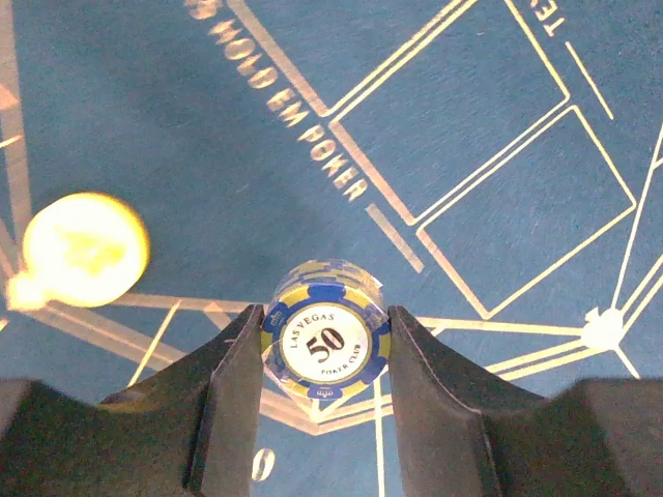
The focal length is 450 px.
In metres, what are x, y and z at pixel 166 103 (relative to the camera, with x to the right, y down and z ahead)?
(-0.071, -0.063, 0.193)

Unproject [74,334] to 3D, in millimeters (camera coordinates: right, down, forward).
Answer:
(-129, 43, 222)

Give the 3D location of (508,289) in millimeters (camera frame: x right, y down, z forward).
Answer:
(88, 20, 220)

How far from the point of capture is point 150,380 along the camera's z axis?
82 millimetres

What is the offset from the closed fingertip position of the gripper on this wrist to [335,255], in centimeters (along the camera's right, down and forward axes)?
(0.2, -1.7, 6.5)

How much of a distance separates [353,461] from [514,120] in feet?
0.642

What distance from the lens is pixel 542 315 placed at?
0.737 feet

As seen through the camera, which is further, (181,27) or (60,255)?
(60,255)

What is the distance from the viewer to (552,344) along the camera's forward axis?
0.229 m

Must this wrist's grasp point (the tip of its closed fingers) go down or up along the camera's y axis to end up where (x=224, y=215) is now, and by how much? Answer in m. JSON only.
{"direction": "up", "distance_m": 0.035}

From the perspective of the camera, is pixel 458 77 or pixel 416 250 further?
pixel 416 250

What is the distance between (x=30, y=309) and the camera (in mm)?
218

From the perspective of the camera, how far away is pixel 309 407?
0.237 m

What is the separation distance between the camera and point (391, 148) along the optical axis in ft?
0.657

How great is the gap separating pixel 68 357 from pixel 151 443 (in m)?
0.211

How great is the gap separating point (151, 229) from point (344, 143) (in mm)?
98

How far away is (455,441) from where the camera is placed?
0.066 m

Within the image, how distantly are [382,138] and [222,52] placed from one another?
0.254 feet

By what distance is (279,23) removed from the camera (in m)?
0.185

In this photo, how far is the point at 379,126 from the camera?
0.198 metres

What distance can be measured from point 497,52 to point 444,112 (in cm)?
3.3

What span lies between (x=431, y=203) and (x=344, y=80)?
0.068m

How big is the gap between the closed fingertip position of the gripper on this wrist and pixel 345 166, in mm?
79

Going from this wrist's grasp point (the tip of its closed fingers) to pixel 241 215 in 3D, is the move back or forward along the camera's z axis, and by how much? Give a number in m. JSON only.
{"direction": "forward", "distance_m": 0.058}
